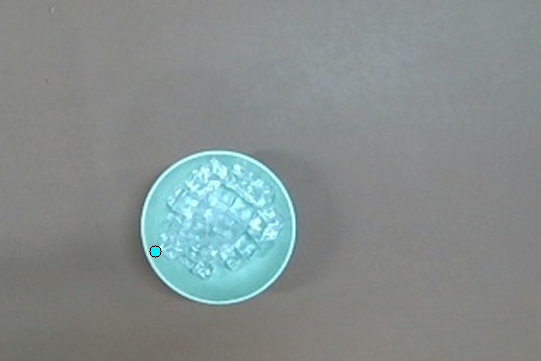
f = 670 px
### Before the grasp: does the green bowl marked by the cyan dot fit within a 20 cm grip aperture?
Yes

